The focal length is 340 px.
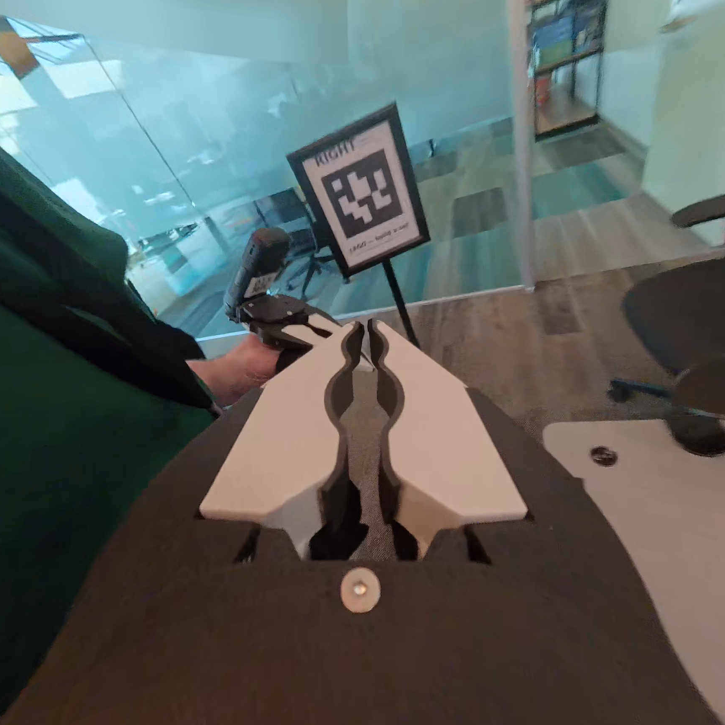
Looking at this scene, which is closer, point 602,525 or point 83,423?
point 602,525

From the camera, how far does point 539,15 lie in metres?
3.273

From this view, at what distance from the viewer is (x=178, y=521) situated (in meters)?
0.063

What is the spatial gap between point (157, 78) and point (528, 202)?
1960 millimetres

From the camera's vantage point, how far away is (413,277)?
8.465 ft

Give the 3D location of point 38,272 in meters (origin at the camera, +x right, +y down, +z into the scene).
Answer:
(-0.212, -0.059, 0.223)

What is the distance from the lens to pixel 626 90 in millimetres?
2869

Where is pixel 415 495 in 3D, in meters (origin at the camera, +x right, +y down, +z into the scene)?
(0.011, 0.027, 0.068)

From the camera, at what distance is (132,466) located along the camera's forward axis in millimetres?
233

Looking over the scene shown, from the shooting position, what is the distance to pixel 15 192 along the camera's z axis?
0.221 meters

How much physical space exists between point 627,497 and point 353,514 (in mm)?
375

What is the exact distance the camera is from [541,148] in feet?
11.971

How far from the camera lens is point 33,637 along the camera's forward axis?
16.7 centimetres

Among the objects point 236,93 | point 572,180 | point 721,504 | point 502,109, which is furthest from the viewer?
point 572,180

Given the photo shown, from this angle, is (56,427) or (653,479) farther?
(653,479)

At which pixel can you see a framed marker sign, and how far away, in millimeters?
(361,189), 765 millimeters

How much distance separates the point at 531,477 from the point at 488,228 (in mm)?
3072

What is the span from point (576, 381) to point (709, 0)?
1853mm
